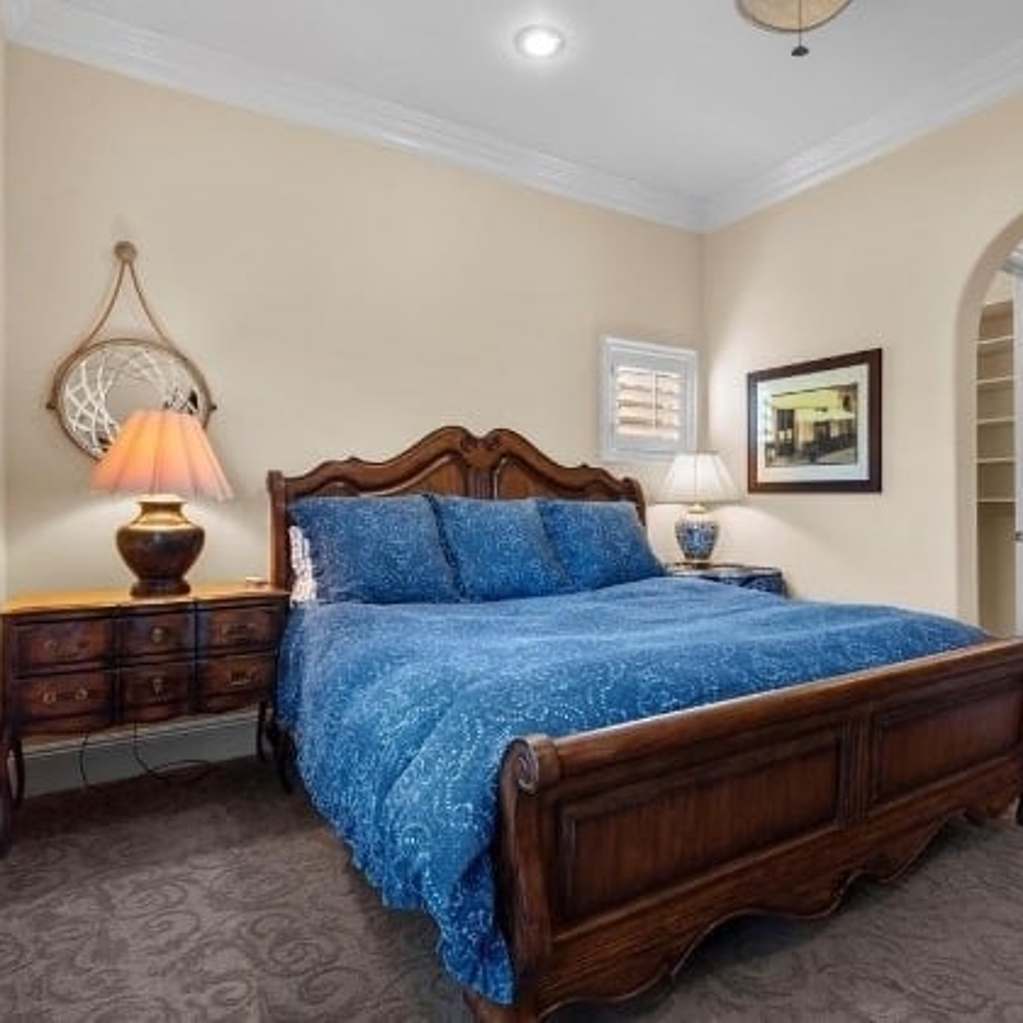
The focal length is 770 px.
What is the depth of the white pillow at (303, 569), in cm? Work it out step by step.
Edge pixels: (302, 528), (303, 604)
True size: about 31.1 cm
Size in the image = sqrt((303 - 302)^2 + (604 - 528)^2) = 76 px
Depth = focal length * true size / size in the image = 770 * 31.1 / 76 = 315.1 cm
